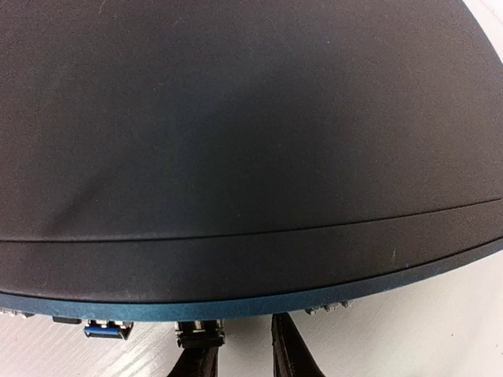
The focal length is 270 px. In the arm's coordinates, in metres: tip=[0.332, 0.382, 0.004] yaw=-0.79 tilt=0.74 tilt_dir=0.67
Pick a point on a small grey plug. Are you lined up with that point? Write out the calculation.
Small grey plug: pixel (200, 334)
Where the gripper would land if lowered straight down: (242, 323)
Offset right in the picture: about -0.015 m
Offset up in the picture: about 0.003 m
Picture right, in the arm's axes = (cos(yaw), sin(yaw)) = (cos(-0.79), sin(-0.79)) = (0.704, -0.710)
Picture up, in the arm's axes = (-sin(yaw), cos(yaw)) = (0.710, 0.704)
Move = offset right * picture right + offset up * picture up = -0.015 * (0.704, -0.710) + 0.003 * (0.710, 0.704) = (-0.008, 0.013) m
Goal = tip + move = (0.332, 0.382) + (-0.008, 0.013) = (0.324, 0.395) m
Distance to move = sqrt((-0.008)^2 + 0.013^2) = 0.015 m
Lined up (within 0.02 m)? 0.015 < 0.02, so yes
